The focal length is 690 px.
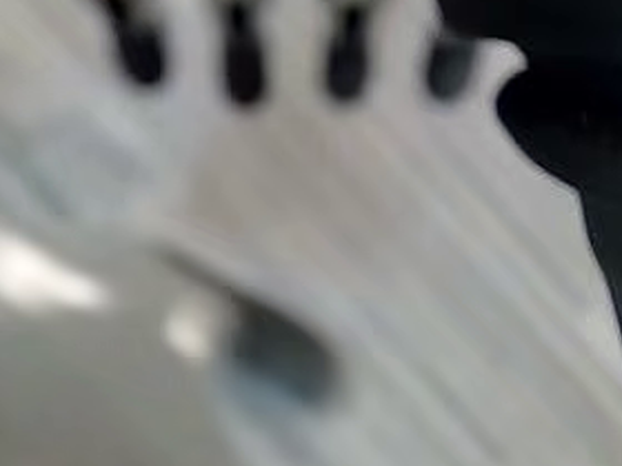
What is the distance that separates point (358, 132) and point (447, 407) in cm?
26.7

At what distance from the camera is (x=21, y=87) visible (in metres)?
0.555

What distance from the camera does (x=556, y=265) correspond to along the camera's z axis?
2.256 feet

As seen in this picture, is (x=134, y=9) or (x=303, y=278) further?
(x=303, y=278)

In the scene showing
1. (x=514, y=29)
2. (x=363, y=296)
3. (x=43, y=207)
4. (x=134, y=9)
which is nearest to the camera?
(x=514, y=29)

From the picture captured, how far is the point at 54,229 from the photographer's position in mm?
557

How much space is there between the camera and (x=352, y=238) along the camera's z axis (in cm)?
62.9

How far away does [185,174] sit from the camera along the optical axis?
590 mm

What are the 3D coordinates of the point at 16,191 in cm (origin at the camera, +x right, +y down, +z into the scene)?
(-23.2, -3.3, 55.0)

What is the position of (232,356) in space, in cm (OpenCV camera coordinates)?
(-6.7, 10.5, 59.2)

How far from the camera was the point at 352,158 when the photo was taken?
0.633 meters

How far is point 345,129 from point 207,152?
0.128 metres

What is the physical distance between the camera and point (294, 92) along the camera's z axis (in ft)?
2.040

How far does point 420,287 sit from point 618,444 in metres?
0.264

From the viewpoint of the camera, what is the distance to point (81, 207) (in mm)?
564

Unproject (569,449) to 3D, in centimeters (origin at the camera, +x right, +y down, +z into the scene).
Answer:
(25.1, 21.0, 67.7)

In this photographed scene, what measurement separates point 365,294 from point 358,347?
0.158 feet

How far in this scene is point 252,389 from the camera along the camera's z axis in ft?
1.951

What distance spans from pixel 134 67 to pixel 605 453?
2.203ft

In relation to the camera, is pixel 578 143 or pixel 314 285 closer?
pixel 578 143

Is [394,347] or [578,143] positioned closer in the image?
[578,143]

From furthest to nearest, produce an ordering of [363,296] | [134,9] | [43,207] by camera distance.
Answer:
[363,296] > [43,207] > [134,9]

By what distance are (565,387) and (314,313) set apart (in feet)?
0.873
